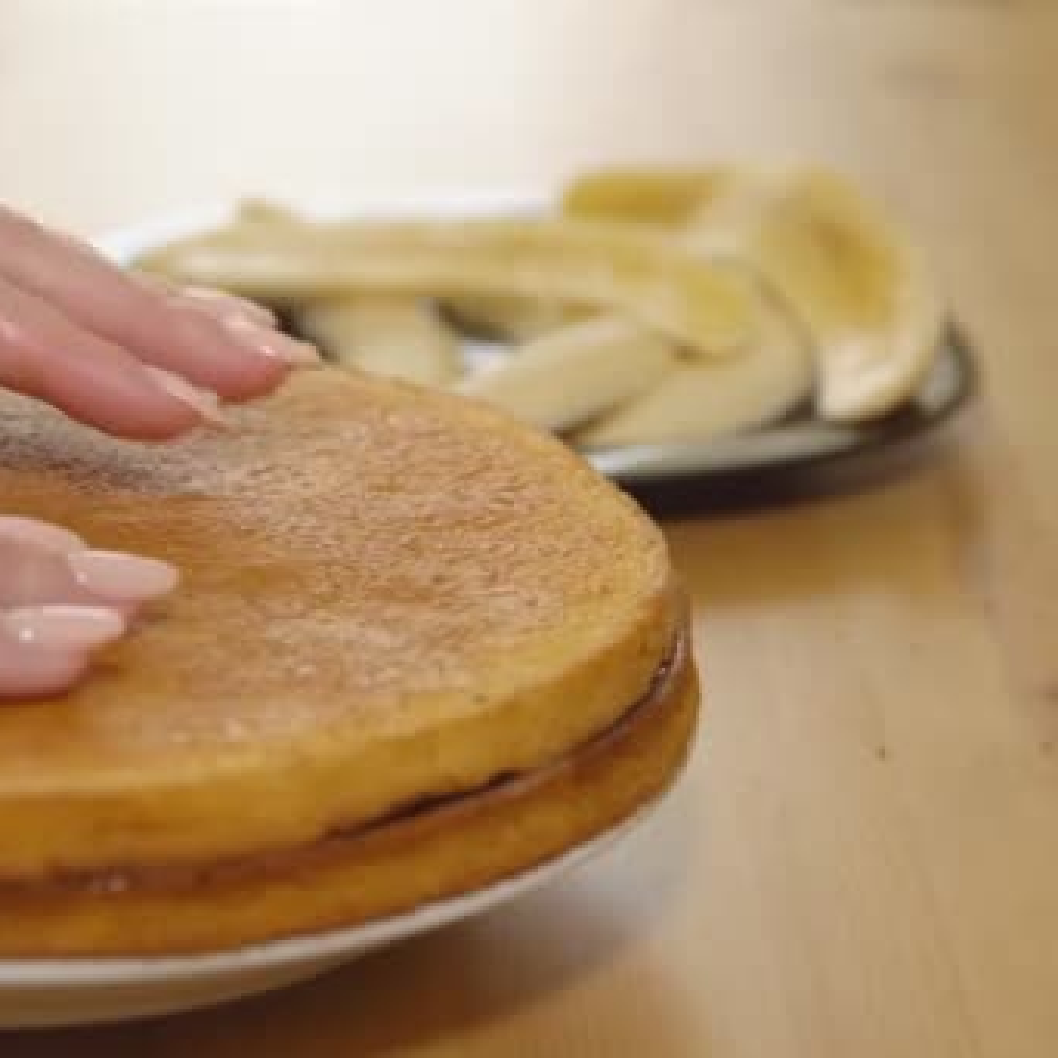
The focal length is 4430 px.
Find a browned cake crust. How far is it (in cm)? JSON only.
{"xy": [180, 725], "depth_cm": 72.0}
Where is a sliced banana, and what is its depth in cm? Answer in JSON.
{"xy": [474, 270], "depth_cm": 110.0}
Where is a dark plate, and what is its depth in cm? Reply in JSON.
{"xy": [694, 462], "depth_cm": 100.4}
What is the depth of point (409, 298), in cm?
109.7
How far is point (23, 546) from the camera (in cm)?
75.2
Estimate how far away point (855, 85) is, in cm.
144.2
